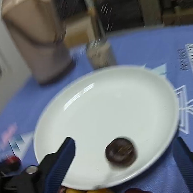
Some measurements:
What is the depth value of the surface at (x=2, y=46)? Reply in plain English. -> The surface at (x=2, y=46) lies at roughly 1191 mm from the camera.
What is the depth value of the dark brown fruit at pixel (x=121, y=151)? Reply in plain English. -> The dark brown fruit at pixel (x=121, y=151) lies at roughly 173 mm from the camera.
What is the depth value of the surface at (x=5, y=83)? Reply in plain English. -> The surface at (x=5, y=83) lies at roughly 1259 mm from the camera.
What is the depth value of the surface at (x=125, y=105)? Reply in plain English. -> The surface at (x=125, y=105) lies at roughly 263 mm from the camera.
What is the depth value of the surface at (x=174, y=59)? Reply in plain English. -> The surface at (x=174, y=59) lies at roughly 308 mm from the camera.
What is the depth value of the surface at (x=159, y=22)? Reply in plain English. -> The surface at (x=159, y=22) lies at roughly 1107 mm from the camera.
